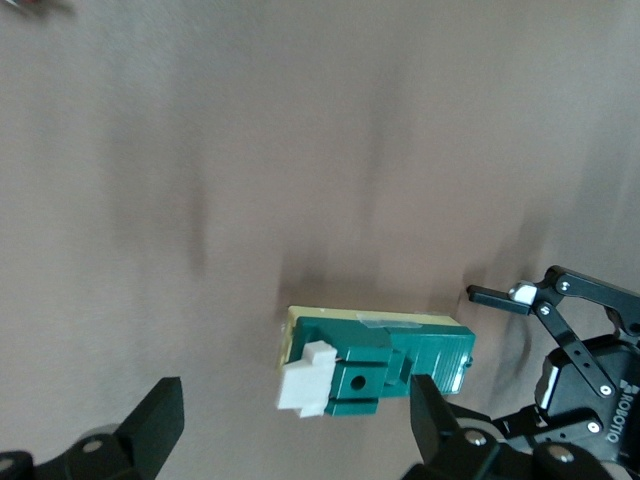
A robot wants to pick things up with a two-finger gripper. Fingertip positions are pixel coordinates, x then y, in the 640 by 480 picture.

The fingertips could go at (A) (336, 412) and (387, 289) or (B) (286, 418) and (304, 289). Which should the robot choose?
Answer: A

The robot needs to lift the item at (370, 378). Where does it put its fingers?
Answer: [[349, 294], [384, 402]]

